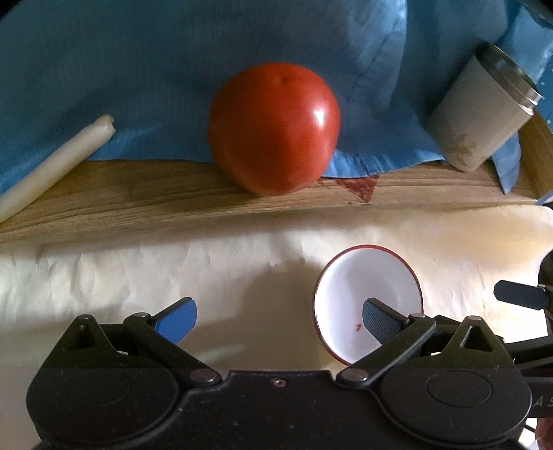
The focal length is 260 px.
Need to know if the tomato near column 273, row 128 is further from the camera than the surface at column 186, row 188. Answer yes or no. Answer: no
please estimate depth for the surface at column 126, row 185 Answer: about 0.144 m
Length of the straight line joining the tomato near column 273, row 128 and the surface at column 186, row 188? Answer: about 0.071 m
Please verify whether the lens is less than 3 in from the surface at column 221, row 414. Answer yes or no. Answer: yes
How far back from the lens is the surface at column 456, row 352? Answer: about 0.061 m
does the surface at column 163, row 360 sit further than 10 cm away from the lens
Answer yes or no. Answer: no
